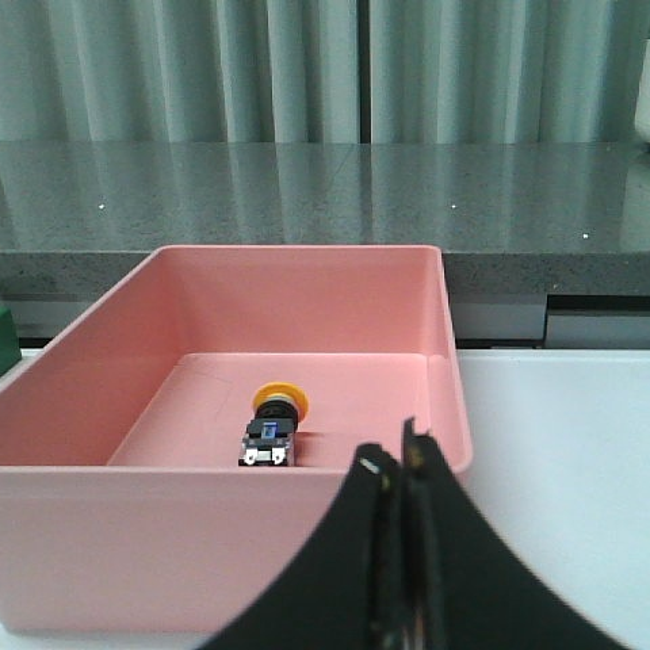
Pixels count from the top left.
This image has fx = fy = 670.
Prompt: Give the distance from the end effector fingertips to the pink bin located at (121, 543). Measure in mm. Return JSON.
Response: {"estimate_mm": 228}

